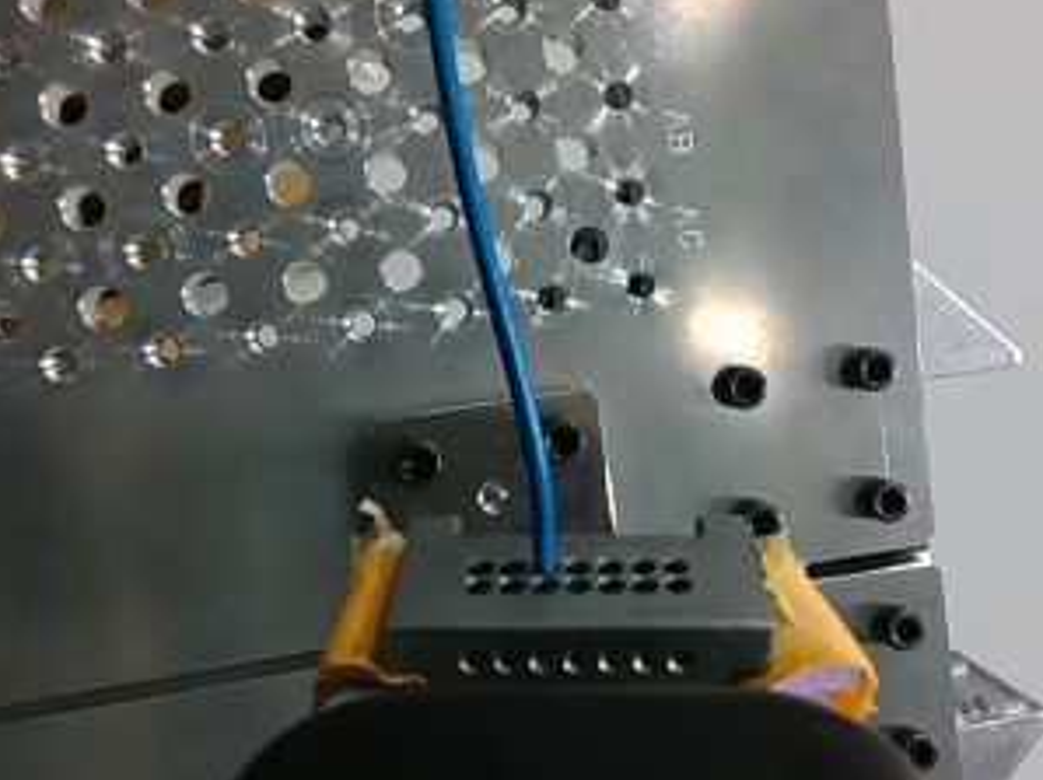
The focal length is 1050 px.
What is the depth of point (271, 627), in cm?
22.4
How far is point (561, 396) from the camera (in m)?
0.22
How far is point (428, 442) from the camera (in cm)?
22.0
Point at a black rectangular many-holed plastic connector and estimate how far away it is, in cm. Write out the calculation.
Location: (652, 613)
Endpoints: (393, 601), (768, 601)
Span in pixels = 768 - 393 = 375 px
True span: about 4.0 cm
Distance from the camera = focal length * true span / span in pixels = 1050 * 4.0 / 375 = 11.2 cm
